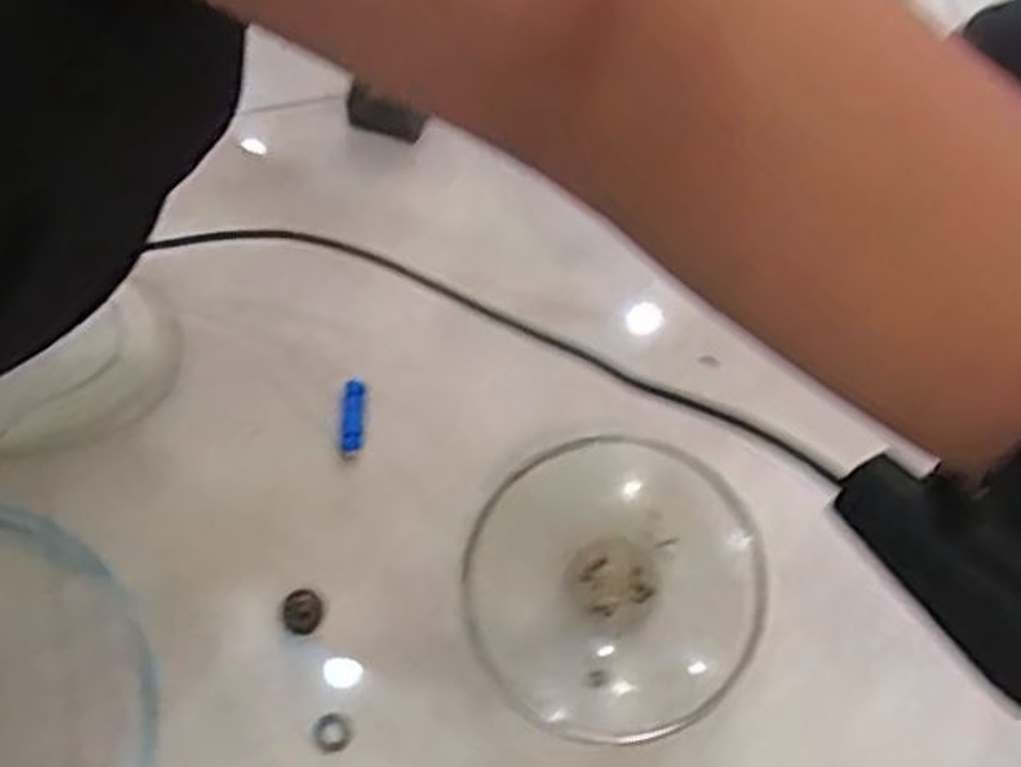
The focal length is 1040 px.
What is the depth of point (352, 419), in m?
0.560
